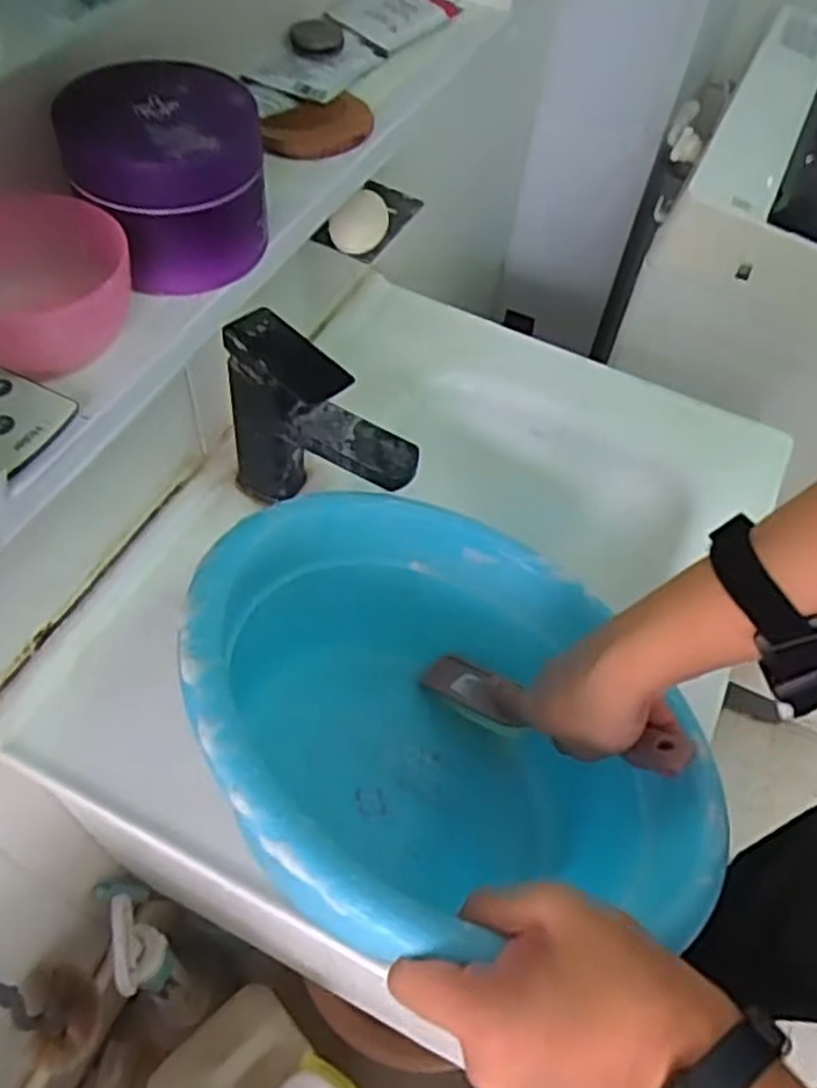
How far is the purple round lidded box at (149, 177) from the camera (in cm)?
37.8
